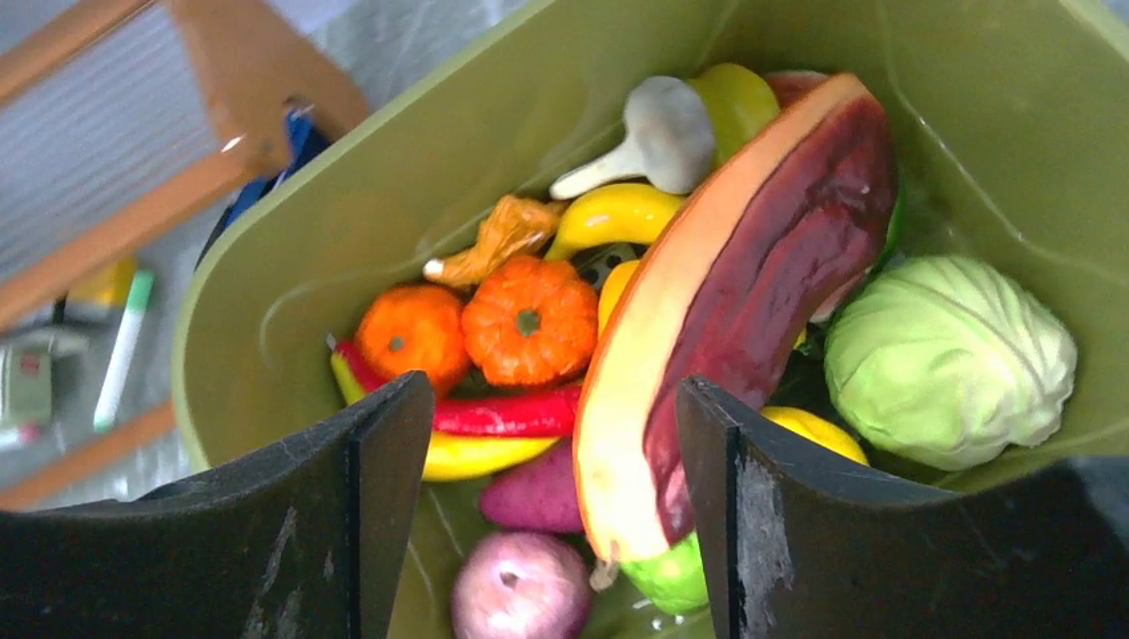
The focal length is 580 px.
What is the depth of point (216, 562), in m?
0.061
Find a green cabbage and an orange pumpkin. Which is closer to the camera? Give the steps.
Green cabbage: pixel (951, 349), depth ~ 23.5 cm
Orange pumpkin: pixel (530, 306), depth ~ 31.4 cm
Depths: 23.5 < 31.4
Closer to the camera: green cabbage
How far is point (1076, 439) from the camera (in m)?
0.232
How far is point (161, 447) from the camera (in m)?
0.452
